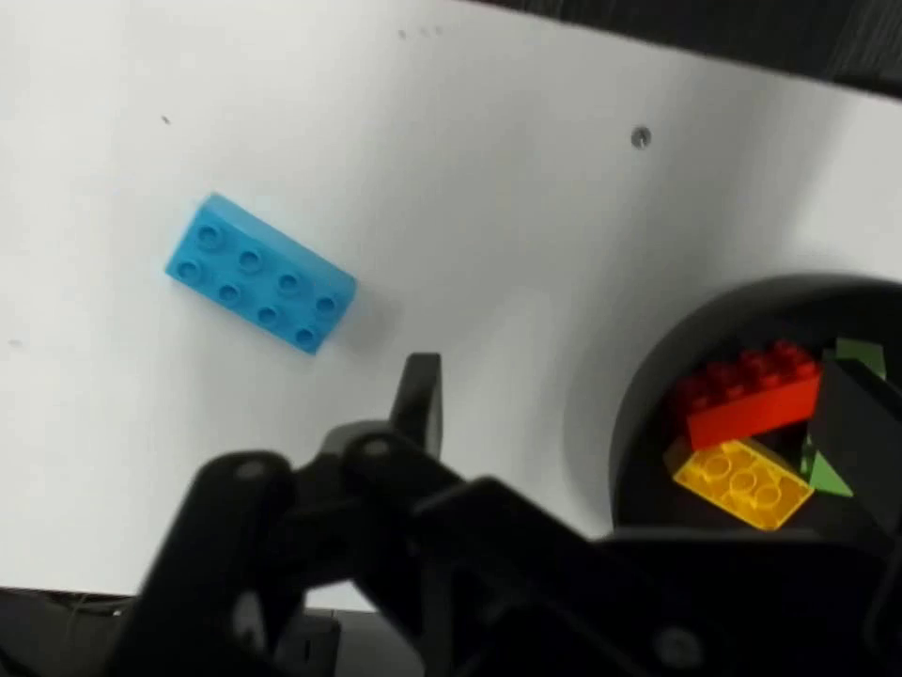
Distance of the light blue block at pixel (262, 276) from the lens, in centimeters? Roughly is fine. 27 centimeters
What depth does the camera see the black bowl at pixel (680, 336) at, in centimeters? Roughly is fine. 30 centimeters
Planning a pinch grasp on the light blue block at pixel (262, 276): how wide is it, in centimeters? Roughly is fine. 4 centimeters
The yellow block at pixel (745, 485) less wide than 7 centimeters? yes
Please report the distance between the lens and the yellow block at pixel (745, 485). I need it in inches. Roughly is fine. 13 inches
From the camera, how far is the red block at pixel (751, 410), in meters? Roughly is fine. 0.29 meters
